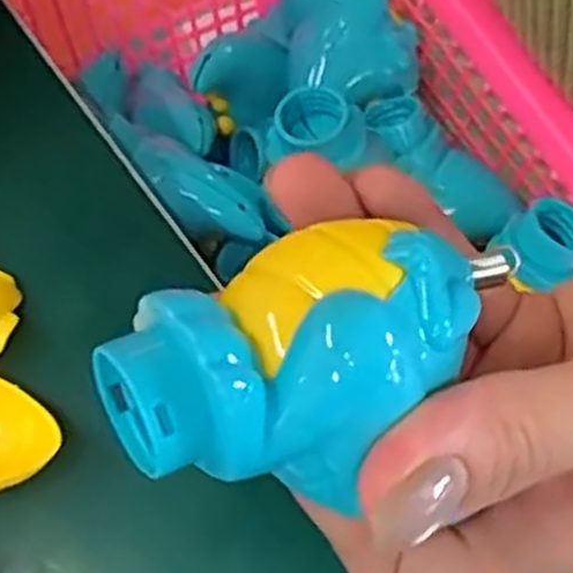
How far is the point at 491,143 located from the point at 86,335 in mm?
181

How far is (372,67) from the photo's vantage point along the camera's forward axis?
0.355 m

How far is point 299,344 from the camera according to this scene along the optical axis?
5.34 inches

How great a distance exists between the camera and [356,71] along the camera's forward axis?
1.162ft

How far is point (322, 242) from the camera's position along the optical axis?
15.5 centimetres

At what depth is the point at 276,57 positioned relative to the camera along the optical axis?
36.4cm

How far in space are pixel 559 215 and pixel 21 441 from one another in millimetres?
196

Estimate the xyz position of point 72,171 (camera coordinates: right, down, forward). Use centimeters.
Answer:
(-6.3, -3.3, 27.8)

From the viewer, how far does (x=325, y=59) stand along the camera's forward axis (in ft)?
1.154

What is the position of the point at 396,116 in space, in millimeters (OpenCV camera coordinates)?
(45, -66, 358)

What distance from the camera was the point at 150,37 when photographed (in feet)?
1.293

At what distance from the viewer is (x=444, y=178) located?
0.345 meters

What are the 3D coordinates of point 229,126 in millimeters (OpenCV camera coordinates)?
(-22, -64, 375)

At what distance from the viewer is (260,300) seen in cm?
15.3
